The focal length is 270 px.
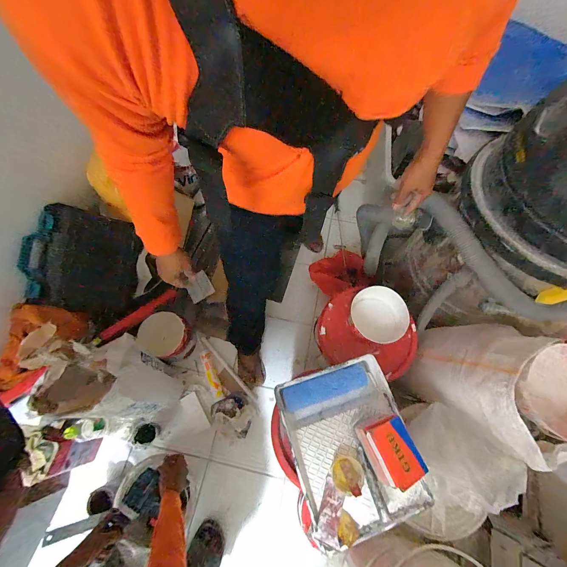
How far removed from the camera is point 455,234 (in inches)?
26.84

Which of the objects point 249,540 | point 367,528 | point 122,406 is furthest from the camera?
point 249,540

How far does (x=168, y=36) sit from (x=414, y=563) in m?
1.051

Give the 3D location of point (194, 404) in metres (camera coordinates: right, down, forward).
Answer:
(-0.348, 0.476, 1.053)

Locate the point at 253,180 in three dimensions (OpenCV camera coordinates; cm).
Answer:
(-4.5, -15.1, 39.4)

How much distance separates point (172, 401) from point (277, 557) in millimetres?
625

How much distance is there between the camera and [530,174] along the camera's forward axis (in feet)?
1.735

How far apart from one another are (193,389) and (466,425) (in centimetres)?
91.4

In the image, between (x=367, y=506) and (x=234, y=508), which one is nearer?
(x=367, y=506)

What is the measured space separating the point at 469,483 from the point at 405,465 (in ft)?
0.481

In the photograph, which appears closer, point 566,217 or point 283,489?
point 566,217

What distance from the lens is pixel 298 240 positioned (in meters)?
1.328

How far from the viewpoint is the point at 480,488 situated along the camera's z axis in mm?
564

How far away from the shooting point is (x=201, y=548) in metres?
0.863

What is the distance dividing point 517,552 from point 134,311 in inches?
54.72

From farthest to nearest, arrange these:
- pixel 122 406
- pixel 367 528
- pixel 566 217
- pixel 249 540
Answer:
pixel 249 540 > pixel 122 406 > pixel 367 528 > pixel 566 217

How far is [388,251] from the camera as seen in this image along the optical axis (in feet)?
3.464

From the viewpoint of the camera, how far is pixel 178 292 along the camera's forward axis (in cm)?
101.2

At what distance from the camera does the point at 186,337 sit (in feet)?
3.330

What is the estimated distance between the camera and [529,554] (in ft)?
2.572

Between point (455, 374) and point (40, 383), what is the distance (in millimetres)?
1071

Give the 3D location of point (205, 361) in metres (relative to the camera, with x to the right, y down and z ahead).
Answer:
(-0.307, 0.310, 1.062)

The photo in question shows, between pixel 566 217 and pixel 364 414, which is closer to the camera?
pixel 566 217
